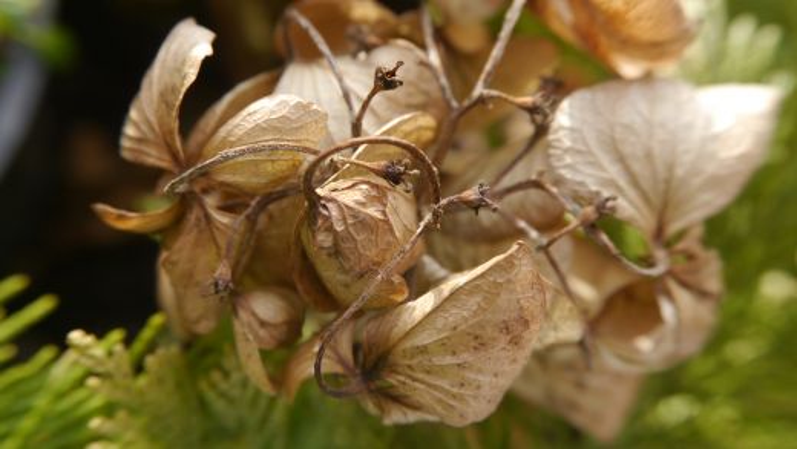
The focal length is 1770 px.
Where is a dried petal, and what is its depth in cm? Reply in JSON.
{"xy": [662, 147], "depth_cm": 16.8}
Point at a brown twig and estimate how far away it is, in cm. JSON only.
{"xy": [587, 224], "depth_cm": 16.0}
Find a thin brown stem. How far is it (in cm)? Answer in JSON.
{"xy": [374, 285], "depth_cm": 14.7}
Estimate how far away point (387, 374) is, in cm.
15.4
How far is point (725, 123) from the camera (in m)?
0.172
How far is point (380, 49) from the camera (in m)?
0.170
